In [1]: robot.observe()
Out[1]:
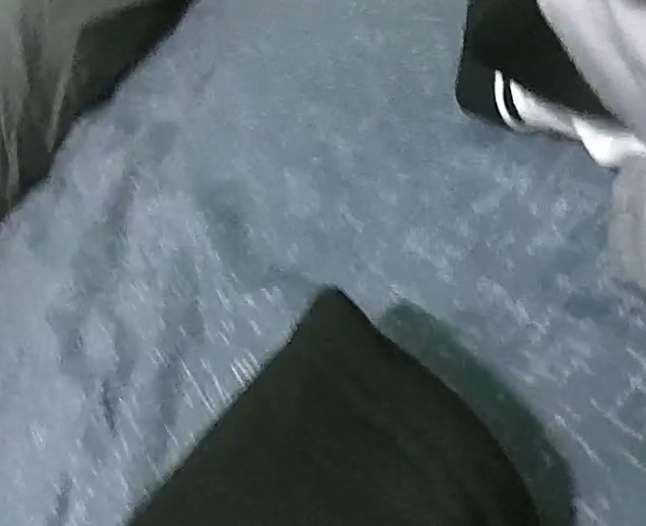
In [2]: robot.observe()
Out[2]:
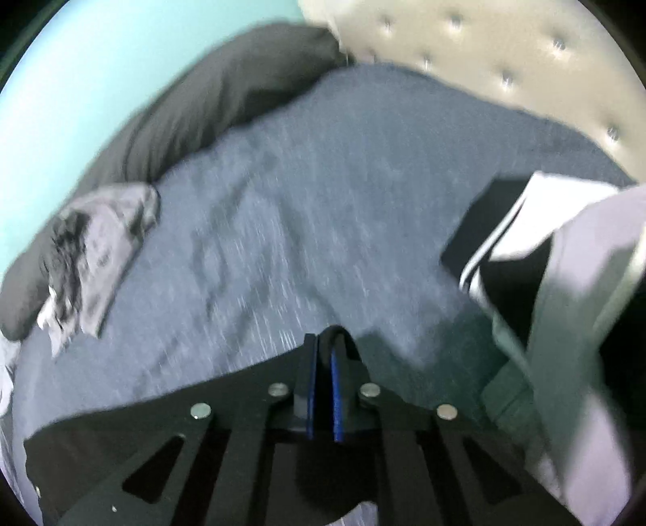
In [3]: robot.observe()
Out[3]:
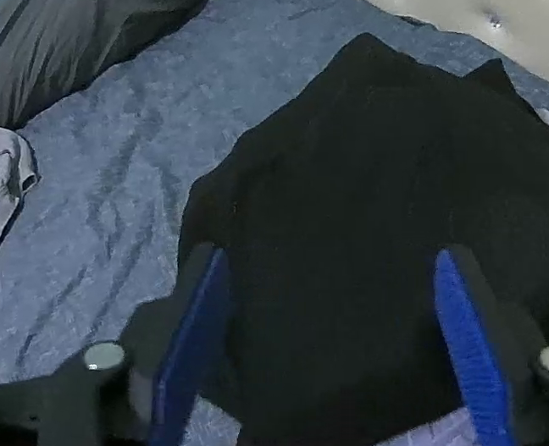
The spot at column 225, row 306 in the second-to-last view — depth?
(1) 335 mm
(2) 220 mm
(2)
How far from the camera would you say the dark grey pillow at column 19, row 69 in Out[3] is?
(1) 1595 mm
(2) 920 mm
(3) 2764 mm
(2)
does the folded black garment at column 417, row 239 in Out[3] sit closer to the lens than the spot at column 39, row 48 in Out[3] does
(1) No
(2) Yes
(2)
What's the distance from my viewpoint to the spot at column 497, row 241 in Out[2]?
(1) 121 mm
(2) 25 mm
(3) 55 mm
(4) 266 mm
(1)
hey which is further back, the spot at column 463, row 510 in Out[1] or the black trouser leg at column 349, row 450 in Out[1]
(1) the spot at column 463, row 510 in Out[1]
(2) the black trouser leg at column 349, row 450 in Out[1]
(2)
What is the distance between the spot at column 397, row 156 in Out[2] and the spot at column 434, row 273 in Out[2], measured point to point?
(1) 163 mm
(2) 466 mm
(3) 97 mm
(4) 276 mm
(1)
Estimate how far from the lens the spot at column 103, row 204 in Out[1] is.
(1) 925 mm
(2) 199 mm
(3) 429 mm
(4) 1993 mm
(3)
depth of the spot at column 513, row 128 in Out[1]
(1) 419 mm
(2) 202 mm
(2)
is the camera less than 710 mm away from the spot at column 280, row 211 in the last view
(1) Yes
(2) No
(1)
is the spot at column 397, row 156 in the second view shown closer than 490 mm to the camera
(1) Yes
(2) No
(1)
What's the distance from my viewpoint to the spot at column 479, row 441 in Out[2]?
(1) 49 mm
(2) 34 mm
(1)
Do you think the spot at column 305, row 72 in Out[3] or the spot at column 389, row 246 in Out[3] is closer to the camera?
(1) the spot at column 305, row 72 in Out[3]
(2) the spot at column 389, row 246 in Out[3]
(2)
